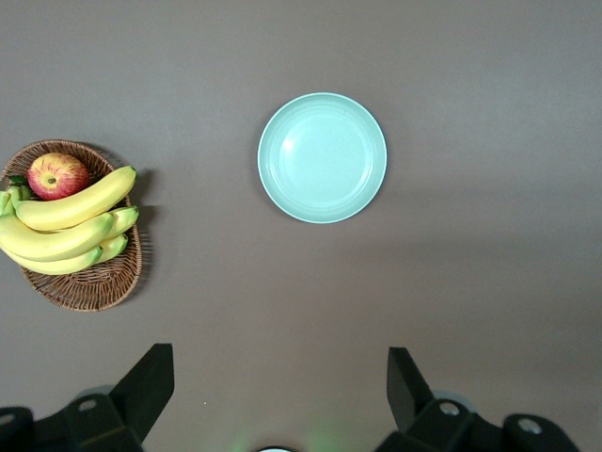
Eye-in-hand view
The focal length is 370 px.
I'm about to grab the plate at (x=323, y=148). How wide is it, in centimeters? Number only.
20

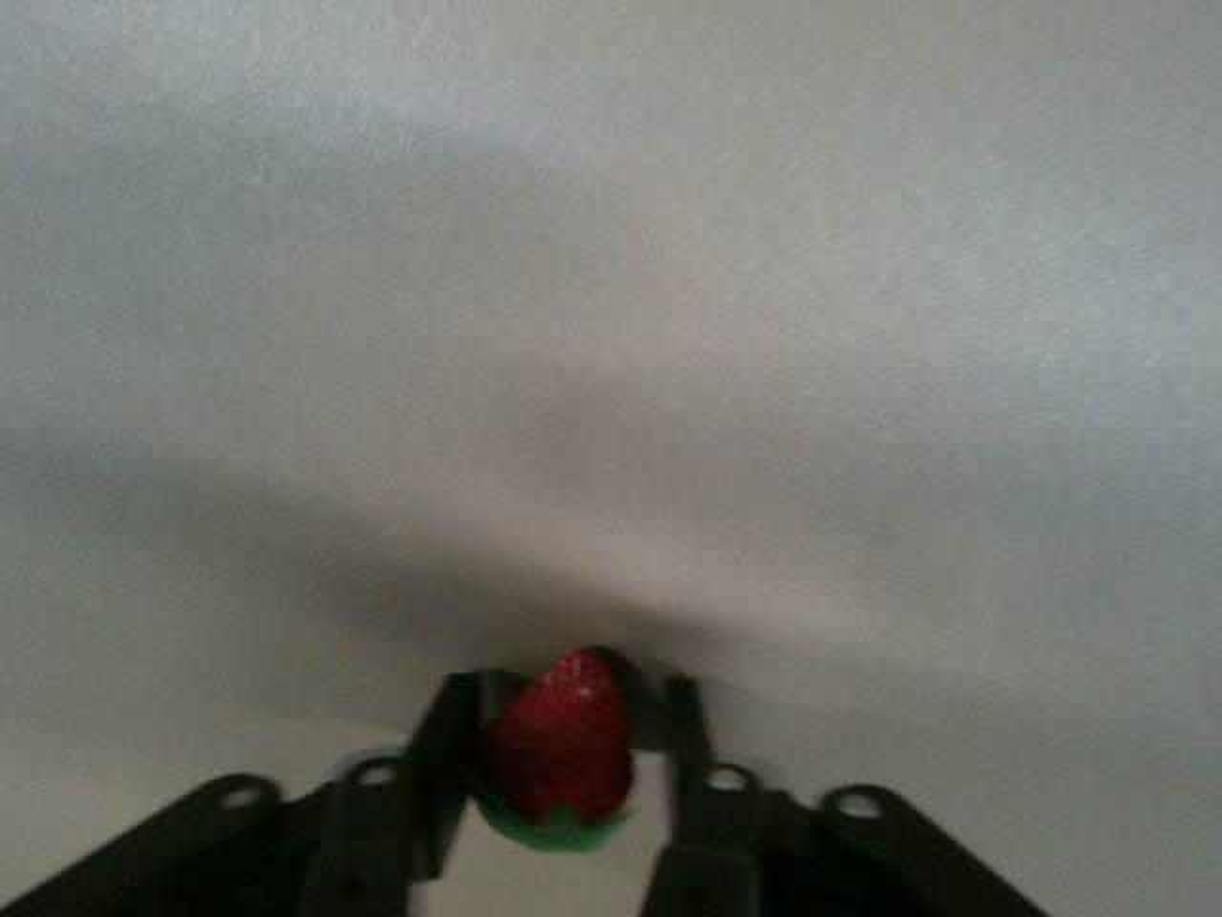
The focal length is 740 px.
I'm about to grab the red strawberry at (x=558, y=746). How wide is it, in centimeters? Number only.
3

